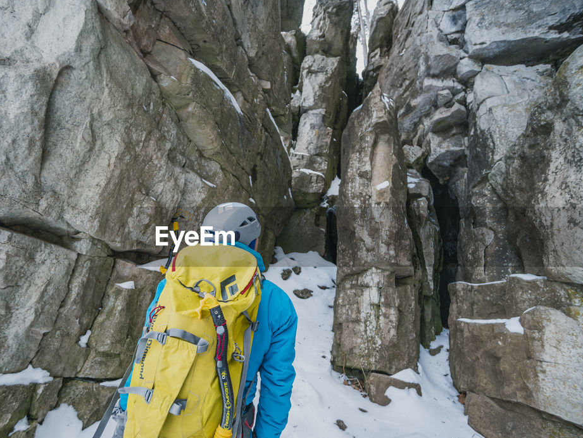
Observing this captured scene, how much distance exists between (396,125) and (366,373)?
6.63 meters

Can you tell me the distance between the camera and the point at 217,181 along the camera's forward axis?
6586mm

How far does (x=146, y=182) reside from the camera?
4788 millimetres

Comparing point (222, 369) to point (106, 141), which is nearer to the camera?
point (222, 369)

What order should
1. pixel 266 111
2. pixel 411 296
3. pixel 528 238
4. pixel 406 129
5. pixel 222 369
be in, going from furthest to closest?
pixel 406 129 → pixel 266 111 → pixel 411 296 → pixel 528 238 → pixel 222 369

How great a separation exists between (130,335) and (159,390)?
3.51m

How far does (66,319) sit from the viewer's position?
3479mm

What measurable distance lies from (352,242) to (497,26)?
10.3 m

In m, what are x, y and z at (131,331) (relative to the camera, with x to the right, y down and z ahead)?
(-2.68, 1.88, 4.25)

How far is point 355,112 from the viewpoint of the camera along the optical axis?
857 centimetres

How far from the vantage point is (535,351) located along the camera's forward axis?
4776 millimetres

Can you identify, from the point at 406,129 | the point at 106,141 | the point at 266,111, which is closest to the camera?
the point at 106,141

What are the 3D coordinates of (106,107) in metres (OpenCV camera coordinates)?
(-2.79, -1.65, 3.98)

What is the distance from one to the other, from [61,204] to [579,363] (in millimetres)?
7534

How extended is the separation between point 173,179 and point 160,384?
459cm

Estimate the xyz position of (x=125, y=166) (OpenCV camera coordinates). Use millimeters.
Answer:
(-2713, -838, 4273)

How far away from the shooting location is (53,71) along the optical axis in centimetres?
335

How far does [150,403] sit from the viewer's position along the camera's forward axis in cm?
141

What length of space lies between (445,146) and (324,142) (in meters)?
4.82

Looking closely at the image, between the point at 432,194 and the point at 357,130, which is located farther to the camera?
the point at 432,194

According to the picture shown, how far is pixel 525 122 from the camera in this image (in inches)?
319

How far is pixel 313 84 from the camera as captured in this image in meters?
14.5

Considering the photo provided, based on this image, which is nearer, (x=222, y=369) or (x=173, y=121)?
(x=222, y=369)
